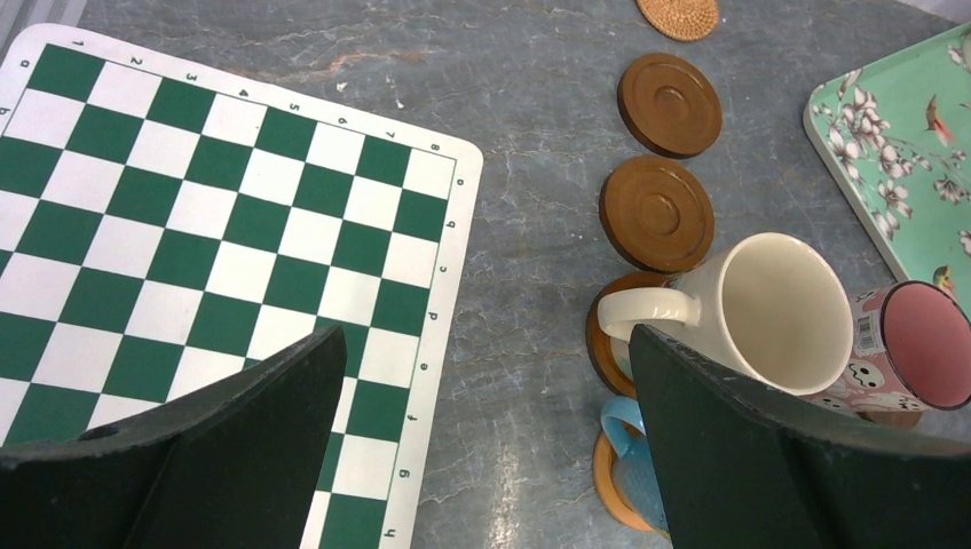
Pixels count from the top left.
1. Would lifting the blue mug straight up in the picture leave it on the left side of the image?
no
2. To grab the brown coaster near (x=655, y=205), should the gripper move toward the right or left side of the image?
right
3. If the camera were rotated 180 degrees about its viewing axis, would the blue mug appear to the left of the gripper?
yes
